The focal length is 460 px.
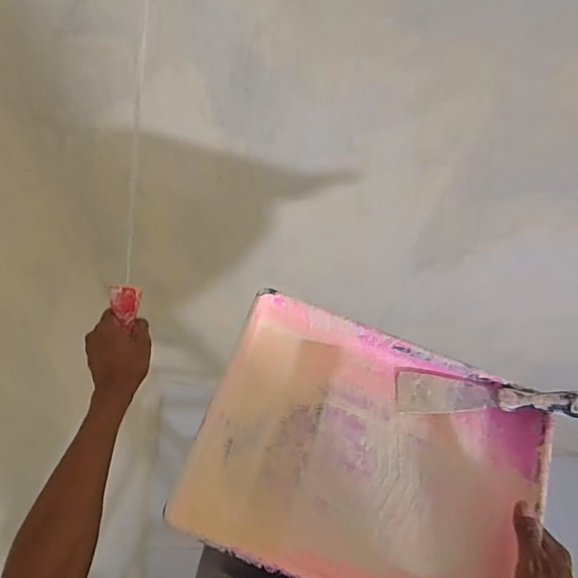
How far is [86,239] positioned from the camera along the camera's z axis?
1.167 meters

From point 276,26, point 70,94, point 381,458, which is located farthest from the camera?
point 70,94

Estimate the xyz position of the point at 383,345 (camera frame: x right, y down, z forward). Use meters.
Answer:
(0.109, 0.069, 0.552)

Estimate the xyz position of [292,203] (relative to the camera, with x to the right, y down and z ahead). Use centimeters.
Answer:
(0.5, -17.8, 101.5)

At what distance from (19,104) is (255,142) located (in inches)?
16.80

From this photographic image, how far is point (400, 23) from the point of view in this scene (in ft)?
2.117

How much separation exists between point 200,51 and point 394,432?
1.935ft

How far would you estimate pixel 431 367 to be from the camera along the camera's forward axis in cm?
55.1

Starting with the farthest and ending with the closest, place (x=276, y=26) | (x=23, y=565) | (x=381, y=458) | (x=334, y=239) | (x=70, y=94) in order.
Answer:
(x=334, y=239), (x=70, y=94), (x=276, y=26), (x=381, y=458), (x=23, y=565)

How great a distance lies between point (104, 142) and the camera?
2.899 ft

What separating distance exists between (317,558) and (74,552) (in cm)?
23.2

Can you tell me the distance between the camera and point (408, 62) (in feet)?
2.242

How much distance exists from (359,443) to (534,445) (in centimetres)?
19.1

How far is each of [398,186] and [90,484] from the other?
735 millimetres

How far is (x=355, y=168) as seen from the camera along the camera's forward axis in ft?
2.920

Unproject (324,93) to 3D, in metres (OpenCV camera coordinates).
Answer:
(0.051, -0.298, 0.763)

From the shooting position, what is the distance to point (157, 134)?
0.810 metres

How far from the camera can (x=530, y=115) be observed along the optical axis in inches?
31.60

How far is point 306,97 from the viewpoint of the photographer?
2.537ft

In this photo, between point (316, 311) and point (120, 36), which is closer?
point (316, 311)

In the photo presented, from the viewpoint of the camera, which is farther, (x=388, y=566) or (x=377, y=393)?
(x=377, y=393)

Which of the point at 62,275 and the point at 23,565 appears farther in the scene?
the point at 62,275

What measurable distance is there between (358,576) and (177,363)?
170.2 cm
